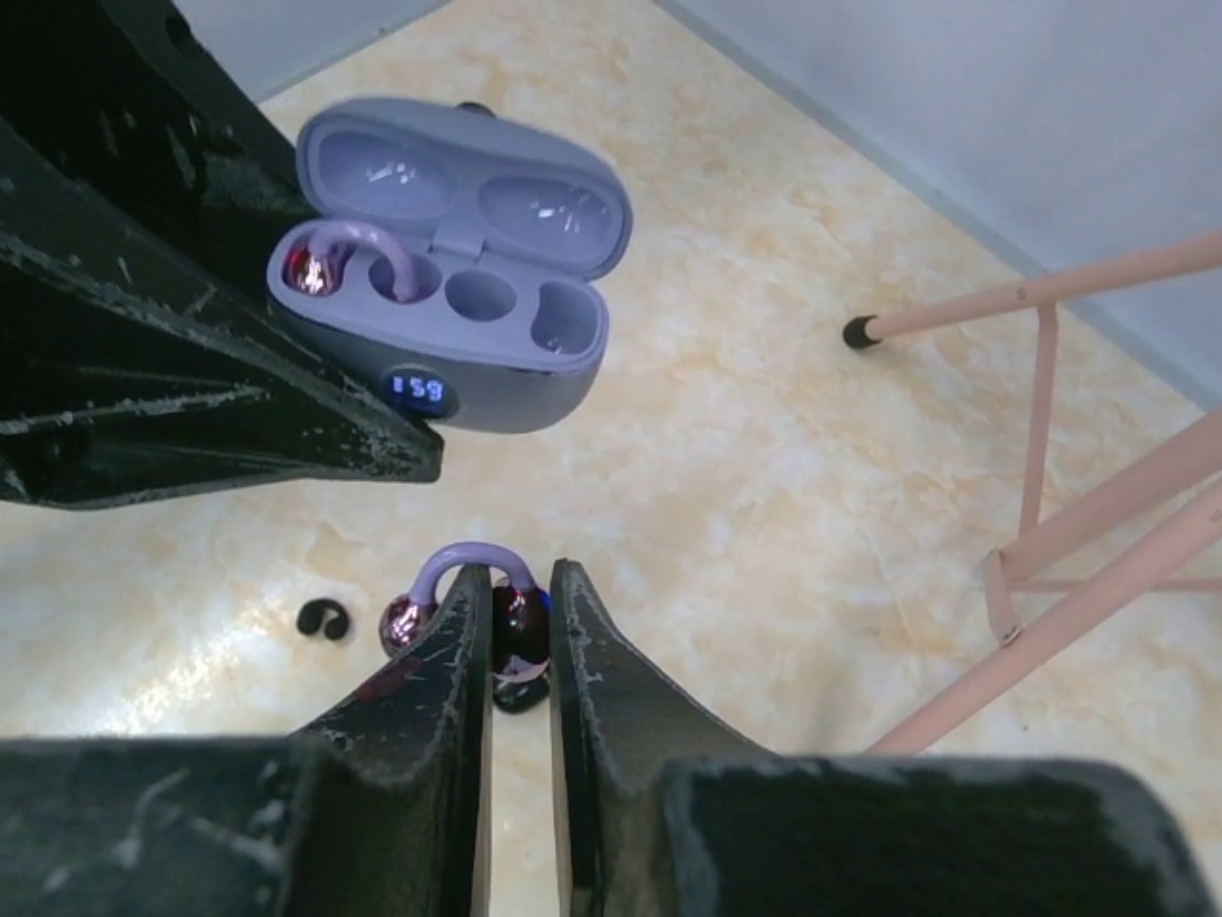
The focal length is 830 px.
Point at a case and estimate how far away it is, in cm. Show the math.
Position in the image: (501, 205)
Edges: (412, 412), (482, 112)
Apparent size = sqrt((482 - 412)^2 + (412 - 112)^2) = 308 px
Actual size ≈ 5.5 cm
Depth = focal length * actual size / apparent size = 830 * 5.5 / 308 = 14.8 cm
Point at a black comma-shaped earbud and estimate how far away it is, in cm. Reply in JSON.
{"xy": [321, 612], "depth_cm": 43.5}
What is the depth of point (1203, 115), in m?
0.450
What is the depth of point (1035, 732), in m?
0.421
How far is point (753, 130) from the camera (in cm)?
60.2
